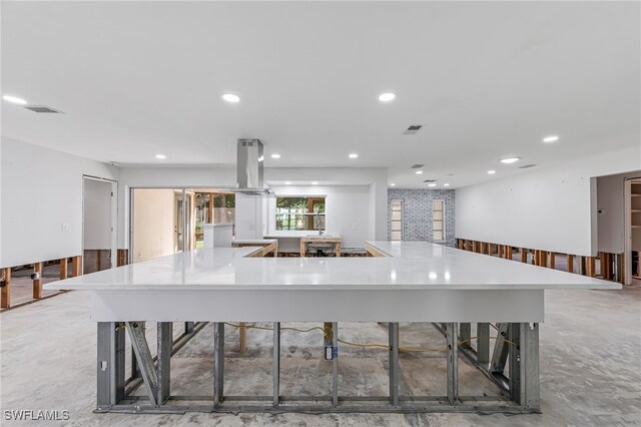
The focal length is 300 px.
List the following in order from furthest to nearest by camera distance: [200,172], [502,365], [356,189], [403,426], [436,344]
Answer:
[356,189] → [200,172] → [436,344] → [502,365] → [403,426]

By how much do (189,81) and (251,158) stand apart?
1848 millimetres

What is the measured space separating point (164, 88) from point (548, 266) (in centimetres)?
828

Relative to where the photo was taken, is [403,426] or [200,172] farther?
[200,172]

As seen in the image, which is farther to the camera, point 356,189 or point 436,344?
point 356,189

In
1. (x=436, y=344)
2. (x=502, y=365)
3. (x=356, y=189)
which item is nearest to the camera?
(x=502, y=365)

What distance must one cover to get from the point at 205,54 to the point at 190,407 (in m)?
2.38

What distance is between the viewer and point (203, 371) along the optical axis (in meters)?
2.59

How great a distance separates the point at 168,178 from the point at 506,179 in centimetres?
870

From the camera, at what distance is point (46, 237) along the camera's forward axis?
15.7 feet

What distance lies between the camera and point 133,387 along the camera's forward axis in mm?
2295

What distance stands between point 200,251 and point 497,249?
30.1 feet

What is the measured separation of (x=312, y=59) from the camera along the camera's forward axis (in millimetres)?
2115

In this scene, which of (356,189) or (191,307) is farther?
(356,189)

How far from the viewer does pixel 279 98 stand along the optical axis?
2.83 meters

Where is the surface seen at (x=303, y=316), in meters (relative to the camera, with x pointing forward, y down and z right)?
(1.97, 0.67, -0.11)

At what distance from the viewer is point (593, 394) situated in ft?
7.20

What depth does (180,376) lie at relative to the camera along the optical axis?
250 centimetres

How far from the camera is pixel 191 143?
457 centimetres

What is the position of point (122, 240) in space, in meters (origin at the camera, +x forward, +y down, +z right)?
(6.60, 0.58, -4.31)

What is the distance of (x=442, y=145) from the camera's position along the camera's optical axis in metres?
4.69

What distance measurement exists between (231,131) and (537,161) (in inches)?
230

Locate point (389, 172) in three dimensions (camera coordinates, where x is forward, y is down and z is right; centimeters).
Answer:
(739, -99, 167)
